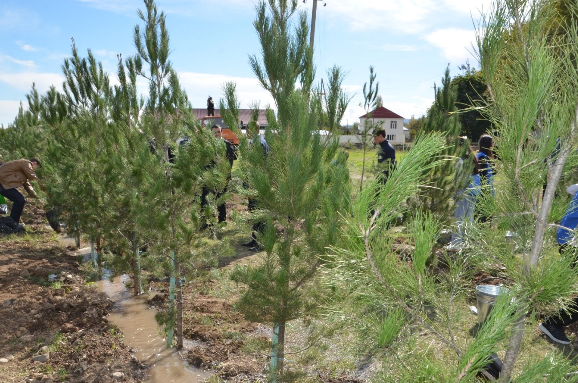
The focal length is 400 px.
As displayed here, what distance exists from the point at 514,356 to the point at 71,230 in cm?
706

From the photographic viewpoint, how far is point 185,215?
174 inches

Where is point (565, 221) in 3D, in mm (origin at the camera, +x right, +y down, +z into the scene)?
(1831, 201, 2685)

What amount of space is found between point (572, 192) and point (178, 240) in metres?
3.28

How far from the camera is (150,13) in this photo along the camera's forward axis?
4.47 metres

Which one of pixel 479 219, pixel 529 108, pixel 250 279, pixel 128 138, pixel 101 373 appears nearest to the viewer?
pixel 529 108

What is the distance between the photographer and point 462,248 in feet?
5.26

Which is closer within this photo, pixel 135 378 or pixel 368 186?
pixel 368 186

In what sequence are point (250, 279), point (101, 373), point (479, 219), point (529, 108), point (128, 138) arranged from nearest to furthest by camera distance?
point (529, 108) → point (479, 219) → point (250, 279) → point (101, 373) → point (128, 138)

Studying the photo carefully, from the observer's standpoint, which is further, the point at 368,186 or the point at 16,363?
the point at 16,363

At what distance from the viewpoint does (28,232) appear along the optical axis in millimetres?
8657

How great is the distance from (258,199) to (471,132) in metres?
24.6

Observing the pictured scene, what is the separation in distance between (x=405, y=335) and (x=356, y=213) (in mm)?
471

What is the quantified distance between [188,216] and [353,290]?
3.27m

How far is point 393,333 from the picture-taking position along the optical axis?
4.36 feet

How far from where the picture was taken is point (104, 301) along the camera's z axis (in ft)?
17.9

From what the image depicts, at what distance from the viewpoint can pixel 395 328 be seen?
133cm

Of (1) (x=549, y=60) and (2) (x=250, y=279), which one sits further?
(2) (x=250, y=279)

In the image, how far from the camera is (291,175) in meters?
2.48

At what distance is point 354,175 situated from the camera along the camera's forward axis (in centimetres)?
1472

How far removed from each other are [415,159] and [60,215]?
7058 millimetres

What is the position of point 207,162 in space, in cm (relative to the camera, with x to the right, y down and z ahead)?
(-82, -29, 405)

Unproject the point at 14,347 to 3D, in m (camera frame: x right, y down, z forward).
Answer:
(-2.88, 1.64, 4.23)
